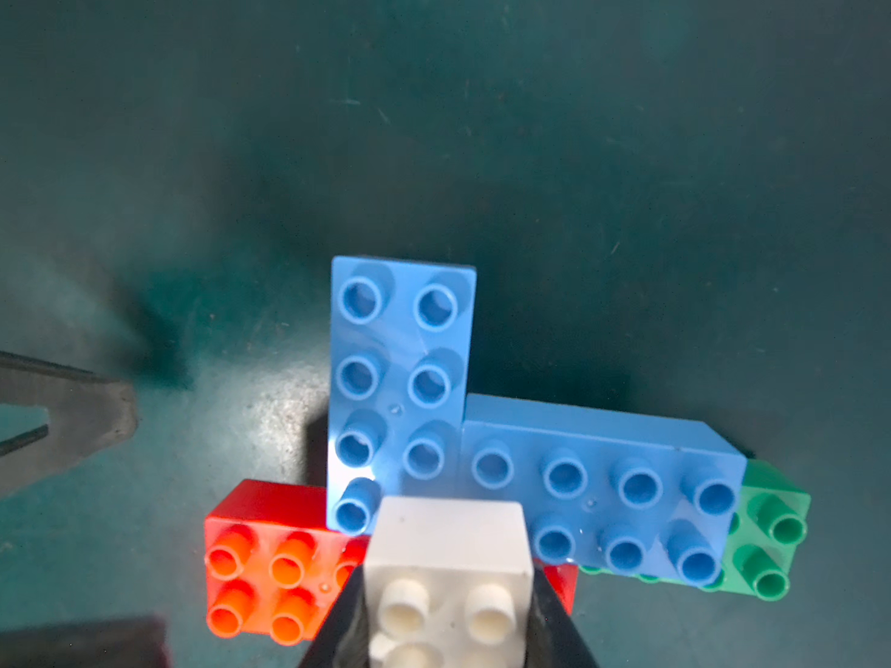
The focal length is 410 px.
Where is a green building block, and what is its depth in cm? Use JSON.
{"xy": [768, 527], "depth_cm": 10.1}
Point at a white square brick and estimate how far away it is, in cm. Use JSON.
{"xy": [447, 560], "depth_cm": 7.5}
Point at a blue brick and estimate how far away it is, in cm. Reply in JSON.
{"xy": [403, 307], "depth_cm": 9.0}
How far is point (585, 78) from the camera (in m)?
0.10
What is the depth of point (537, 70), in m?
0.10
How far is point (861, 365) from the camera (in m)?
0.11
